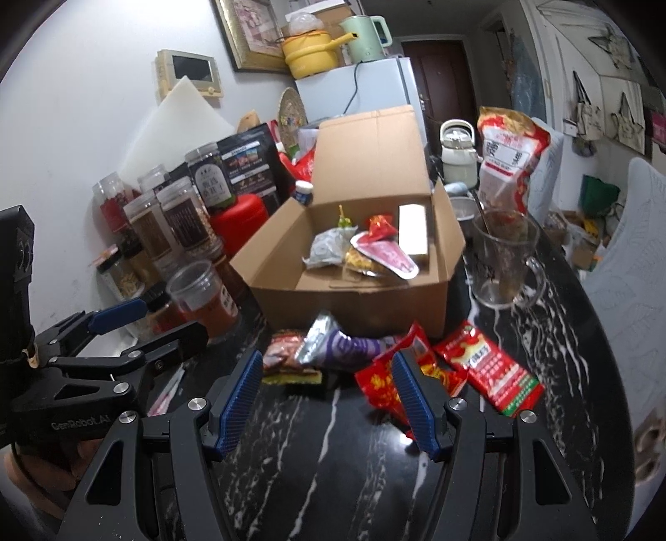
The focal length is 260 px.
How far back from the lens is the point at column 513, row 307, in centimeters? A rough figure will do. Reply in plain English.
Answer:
The point at column 513, row 307 sits 28 cm from the camera.
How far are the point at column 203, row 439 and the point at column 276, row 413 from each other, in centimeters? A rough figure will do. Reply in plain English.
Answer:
Measured point to point, the point at column 203, row 439 and the point at column 276, row 413 are 22 cm apart.
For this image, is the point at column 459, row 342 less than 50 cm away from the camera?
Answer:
yes
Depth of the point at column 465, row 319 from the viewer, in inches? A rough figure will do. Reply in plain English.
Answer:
The distance from the camera to the point at column 465, row 319 is 11 in.
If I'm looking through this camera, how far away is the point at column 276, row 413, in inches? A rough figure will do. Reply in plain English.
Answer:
The z-distance from the camera to the point at column 276, row 413 is 10 in.
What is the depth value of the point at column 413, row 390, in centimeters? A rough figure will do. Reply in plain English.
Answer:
The distance from the camera to the point at column 413, row 390 is 9 cm.
